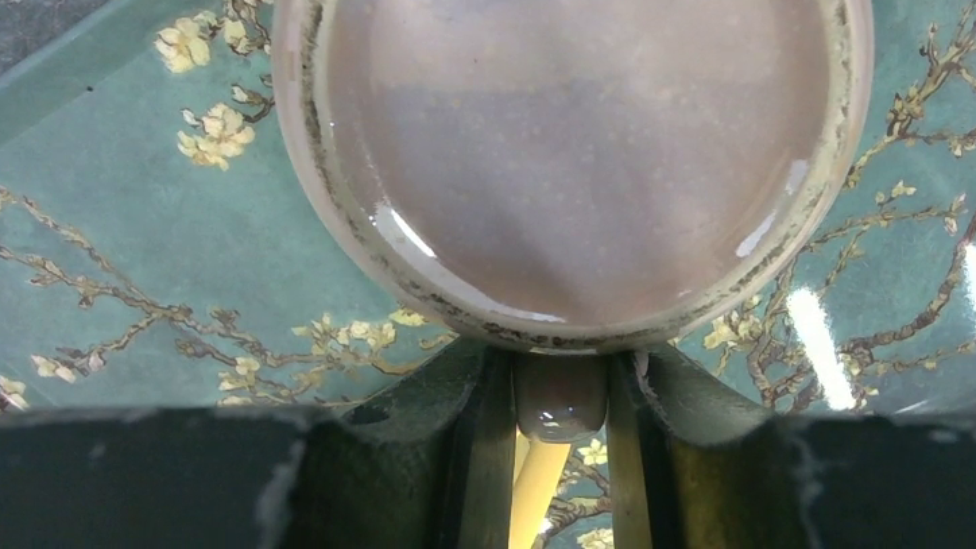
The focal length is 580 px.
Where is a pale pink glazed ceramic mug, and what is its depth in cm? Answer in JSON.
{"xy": [573, 70], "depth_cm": 7.5}
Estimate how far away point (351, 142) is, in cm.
7.7
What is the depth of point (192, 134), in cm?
19.1
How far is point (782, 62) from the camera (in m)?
0.08
